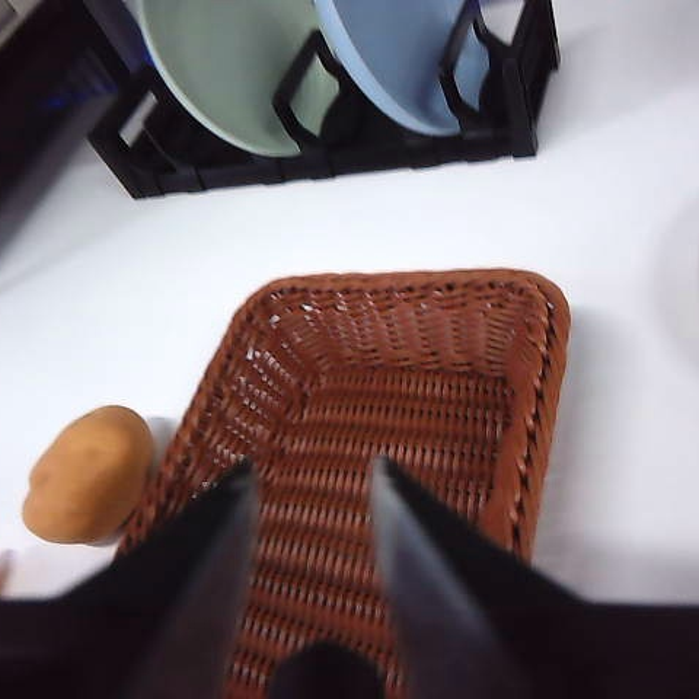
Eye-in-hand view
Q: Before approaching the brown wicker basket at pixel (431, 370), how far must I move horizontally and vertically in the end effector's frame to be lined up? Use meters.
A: 0.070 meters right / 0.086 meters down.
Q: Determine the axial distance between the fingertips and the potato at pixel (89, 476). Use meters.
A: About 0.232 meters.
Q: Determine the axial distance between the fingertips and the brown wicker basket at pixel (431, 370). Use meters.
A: About 0.265 meters.
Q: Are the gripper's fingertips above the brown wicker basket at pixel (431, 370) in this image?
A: No.
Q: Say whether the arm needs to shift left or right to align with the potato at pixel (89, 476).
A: Left.
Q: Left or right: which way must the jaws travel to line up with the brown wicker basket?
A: Right.
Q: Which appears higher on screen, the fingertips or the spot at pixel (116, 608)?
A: The fingertips.
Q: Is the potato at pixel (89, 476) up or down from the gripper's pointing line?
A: Down.
